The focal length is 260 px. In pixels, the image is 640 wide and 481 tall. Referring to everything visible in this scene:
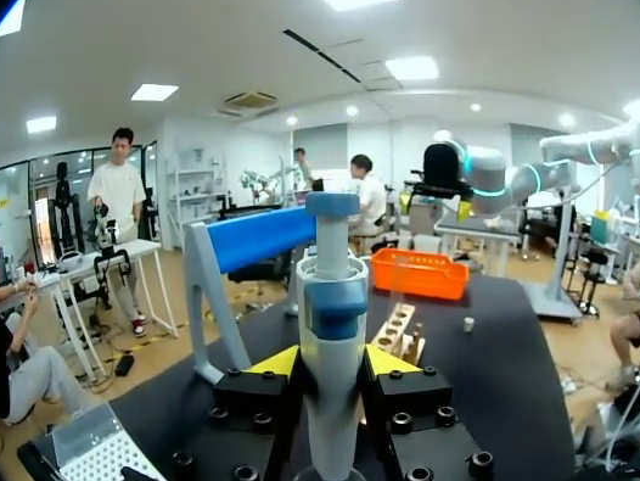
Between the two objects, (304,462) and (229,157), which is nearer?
(304,462)

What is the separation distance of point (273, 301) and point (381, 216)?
148.2 centimetres

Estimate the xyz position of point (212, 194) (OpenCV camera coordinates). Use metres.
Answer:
(-2.156, -0.936, 4.815)

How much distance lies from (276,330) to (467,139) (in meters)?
5.492

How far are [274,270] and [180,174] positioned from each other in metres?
3.710

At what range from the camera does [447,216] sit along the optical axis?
2.321 meters

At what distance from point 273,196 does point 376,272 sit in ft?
8.161

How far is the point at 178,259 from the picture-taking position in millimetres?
3807

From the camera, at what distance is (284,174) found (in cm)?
334.1

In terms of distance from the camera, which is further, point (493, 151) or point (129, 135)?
point (129, 135)

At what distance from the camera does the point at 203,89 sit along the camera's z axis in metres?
3.136

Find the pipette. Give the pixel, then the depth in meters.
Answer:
[332, 348], 0.090 meters

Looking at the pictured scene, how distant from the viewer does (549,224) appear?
323.1 centimetres

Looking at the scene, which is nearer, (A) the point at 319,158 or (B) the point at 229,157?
(B) the point at 229,157

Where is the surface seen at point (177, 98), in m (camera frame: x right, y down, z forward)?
(-2.292, -2.287, 3.207)

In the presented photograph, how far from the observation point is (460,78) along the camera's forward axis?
8.919 ft

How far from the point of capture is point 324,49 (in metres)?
2.335

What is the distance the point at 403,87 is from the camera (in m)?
3.408
